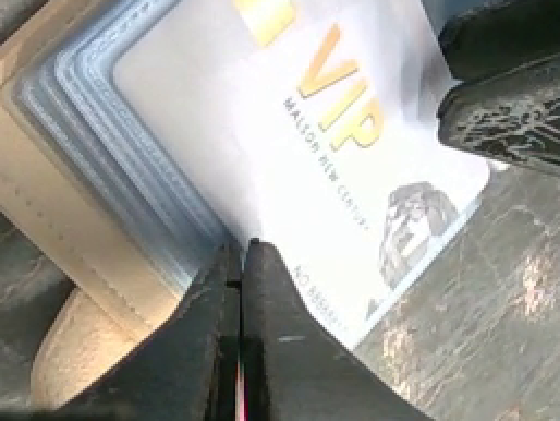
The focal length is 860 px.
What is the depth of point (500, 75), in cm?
15.4
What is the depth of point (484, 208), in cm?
21.6
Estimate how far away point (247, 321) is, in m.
0.109
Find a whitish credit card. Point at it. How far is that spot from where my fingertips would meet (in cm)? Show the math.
Where the fingertips would meet: at (241, 270), depth ≈ 14.9 cm
Whitish credit card: at (290, 83), depth ≈ 14.4 cm
Forward = object depth - fingertip depth = 14.4 - 14.9 = -0.5 cm
Right of the fingertips ≈ 0.8 cm
Down from the fingertips ≈ -3.2 cm
Distance = √(forward² + right² + down²) = √((-0.5)² + 0.8² + (-3.2)²) = 3.3 cm
